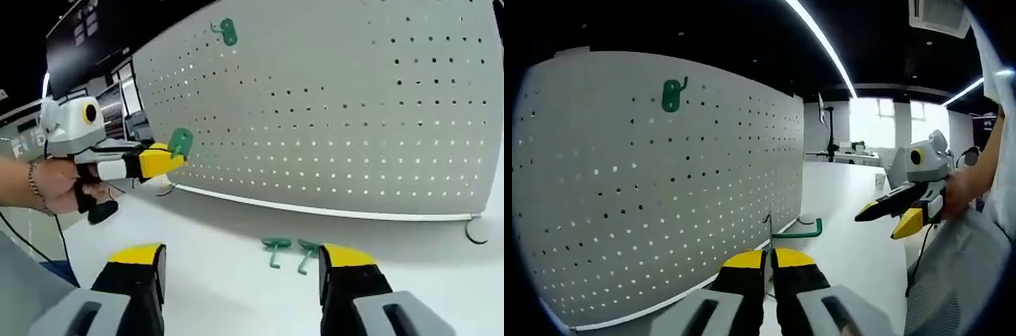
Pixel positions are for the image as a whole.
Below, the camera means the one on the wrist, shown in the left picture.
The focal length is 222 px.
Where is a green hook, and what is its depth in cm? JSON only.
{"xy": [180, 140], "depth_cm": 23.6}
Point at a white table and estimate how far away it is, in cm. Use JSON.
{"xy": [226, 305], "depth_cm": 21.7}
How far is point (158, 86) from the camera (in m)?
0.474
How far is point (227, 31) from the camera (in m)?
0.322
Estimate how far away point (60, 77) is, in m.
0.738
